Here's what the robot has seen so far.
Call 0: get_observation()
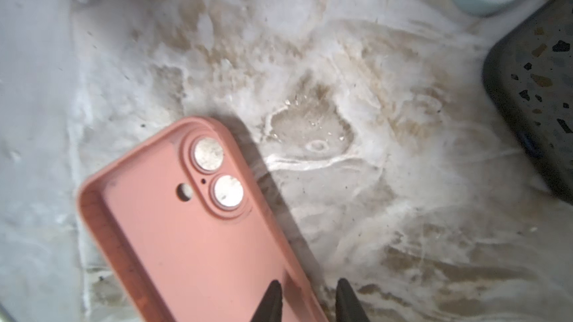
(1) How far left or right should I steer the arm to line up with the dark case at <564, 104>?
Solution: Right by 0.093m
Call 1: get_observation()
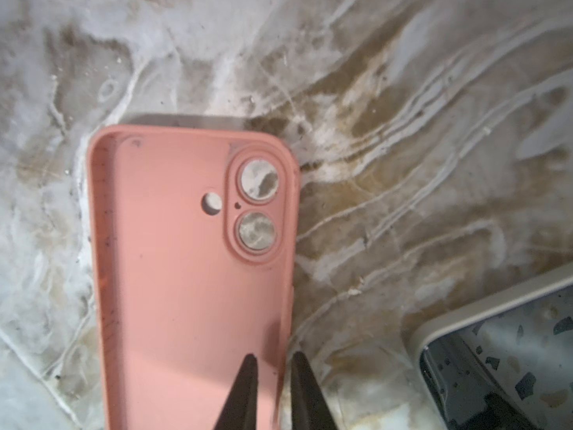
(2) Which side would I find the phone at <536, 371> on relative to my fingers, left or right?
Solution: Right
